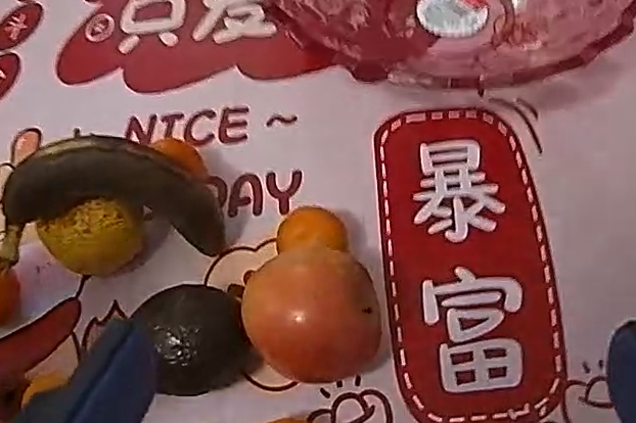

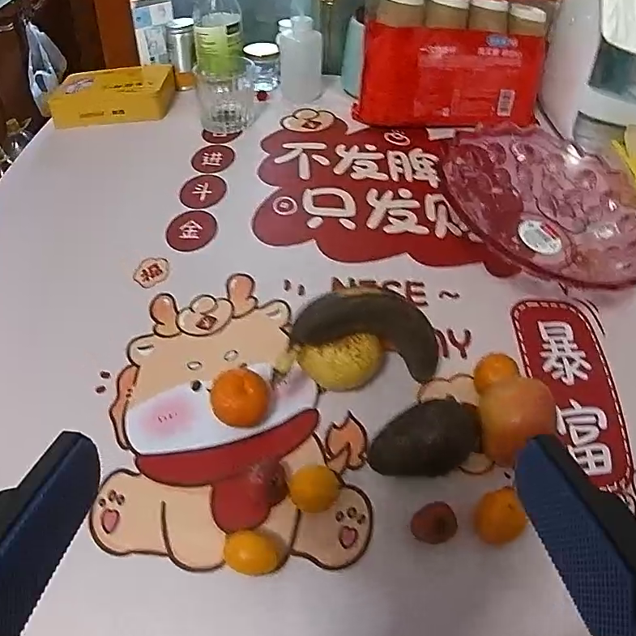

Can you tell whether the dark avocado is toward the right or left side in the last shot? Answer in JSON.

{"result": "right"}

